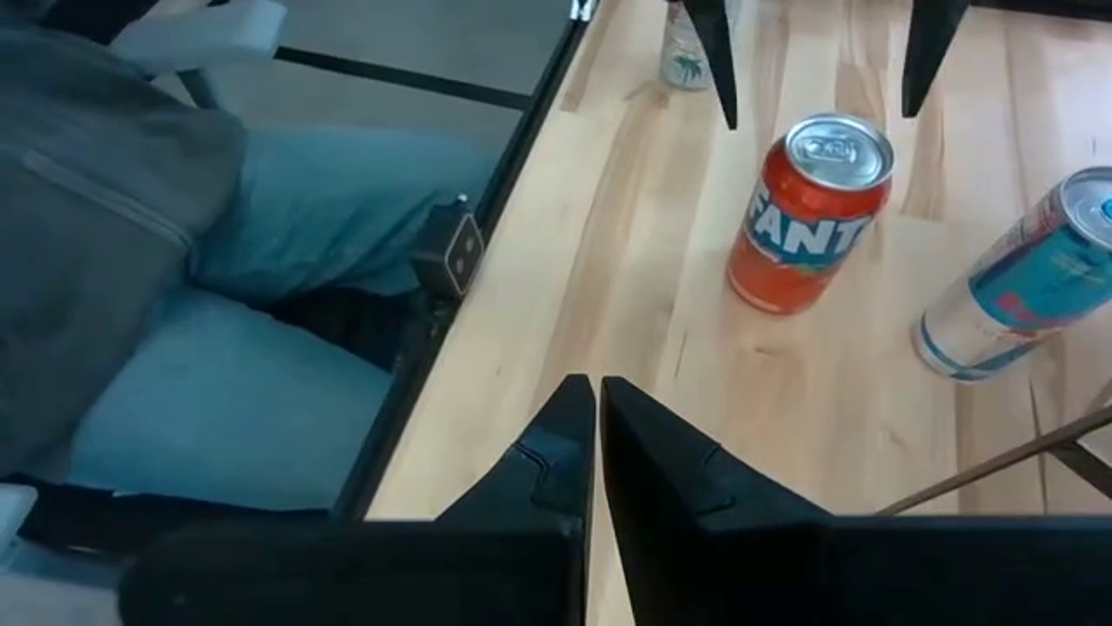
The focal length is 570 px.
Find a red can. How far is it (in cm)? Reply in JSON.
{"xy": [824, 183], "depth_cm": 27.8}
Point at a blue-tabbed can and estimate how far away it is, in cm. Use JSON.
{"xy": [1036, 284], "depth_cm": 26.9}
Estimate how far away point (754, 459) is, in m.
0.332
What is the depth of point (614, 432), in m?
0.089
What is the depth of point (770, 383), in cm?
35.5
